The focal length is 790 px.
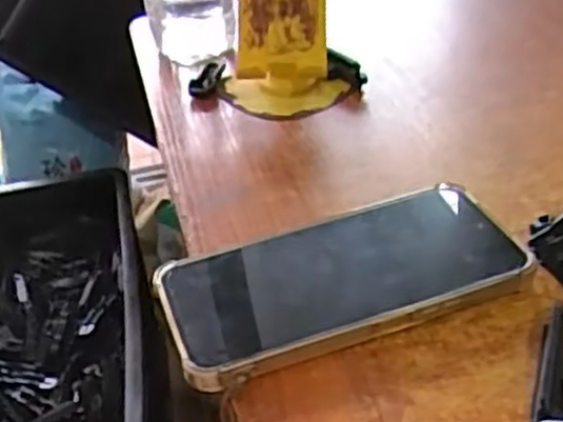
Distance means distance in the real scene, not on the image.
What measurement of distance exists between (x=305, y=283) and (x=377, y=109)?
0.214m

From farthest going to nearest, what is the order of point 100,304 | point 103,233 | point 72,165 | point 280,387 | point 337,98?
point 72,165 > point 103,233 > point 100,304 > point 337,98 > point 280,387

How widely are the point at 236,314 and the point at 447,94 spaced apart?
26.1 centimetres

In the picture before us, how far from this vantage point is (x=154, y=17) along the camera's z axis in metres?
0.613

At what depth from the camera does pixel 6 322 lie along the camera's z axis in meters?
0.907

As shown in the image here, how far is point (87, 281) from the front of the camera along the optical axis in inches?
37.21

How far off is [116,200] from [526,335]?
2.458 ft

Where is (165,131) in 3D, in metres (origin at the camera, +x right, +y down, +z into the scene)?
(-0.078, -0.054, 0.531)

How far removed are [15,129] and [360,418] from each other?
942 millimetres

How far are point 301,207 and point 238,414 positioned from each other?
154 mm

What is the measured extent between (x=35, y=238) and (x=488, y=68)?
0.671m

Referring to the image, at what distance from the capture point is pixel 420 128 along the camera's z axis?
50.7 cm

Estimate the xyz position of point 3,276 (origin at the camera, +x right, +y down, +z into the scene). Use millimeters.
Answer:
(-341, 80, 961)

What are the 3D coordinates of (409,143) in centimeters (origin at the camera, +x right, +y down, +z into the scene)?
(7.9, -4.2, 49.3)

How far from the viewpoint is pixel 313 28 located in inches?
20.73

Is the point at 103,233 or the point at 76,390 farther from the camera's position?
the point at 103,233

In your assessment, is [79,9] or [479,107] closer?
[479,107]

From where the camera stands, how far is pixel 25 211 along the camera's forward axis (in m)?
1.034

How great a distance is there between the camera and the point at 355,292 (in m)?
0.374

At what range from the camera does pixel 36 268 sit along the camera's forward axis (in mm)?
978

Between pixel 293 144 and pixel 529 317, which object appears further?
pixel 293 144

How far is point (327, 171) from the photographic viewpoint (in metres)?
0.476

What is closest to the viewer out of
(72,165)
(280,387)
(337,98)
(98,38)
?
(280,387)
